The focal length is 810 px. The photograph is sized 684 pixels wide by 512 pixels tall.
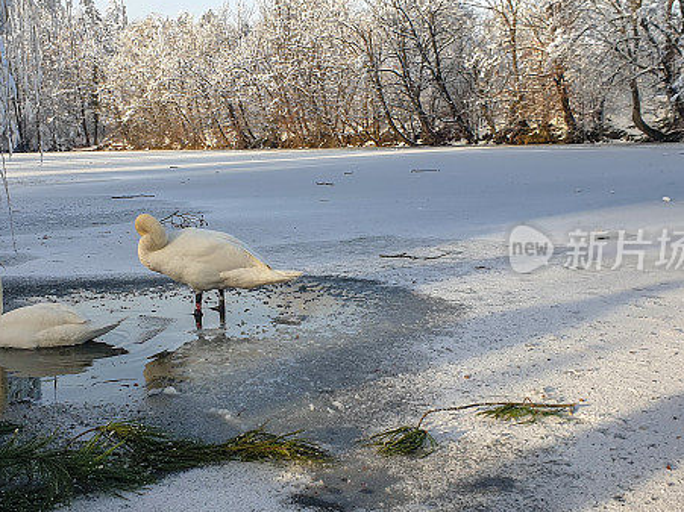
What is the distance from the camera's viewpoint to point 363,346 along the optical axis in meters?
4.85

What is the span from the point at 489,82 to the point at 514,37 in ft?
10.2

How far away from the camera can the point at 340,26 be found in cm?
3834

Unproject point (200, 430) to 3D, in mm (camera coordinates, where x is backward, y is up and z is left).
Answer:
(-3457, -760, 612)

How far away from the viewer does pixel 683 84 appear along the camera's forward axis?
2518 centimetres

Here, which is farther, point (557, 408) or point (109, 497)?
point (557, 408)

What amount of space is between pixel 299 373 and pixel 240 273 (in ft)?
4.38

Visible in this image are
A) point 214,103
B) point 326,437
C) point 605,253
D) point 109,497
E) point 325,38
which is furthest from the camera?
point 214,103

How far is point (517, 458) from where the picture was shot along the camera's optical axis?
324cm

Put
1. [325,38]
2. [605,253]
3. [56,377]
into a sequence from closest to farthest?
[56,377], [605,253], [325,38]

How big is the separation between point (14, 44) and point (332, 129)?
35824mm

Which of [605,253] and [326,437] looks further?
[605,253]

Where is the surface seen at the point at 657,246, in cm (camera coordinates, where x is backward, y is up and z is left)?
(-821, 10, -300)

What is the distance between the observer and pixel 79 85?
198 feet

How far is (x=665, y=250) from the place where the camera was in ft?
26.0

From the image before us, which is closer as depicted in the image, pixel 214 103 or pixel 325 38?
pixel 325 38

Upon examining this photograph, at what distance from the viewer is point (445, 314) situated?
561cm

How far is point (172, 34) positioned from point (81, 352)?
2016 inches

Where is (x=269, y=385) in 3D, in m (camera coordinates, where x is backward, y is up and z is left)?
(-4.11, -0.66, 0.37)

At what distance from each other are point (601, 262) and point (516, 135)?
26789 mm

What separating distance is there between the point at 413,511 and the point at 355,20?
121 ft

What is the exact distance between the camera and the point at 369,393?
4.00 metres

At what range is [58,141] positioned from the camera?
60861 millimetres
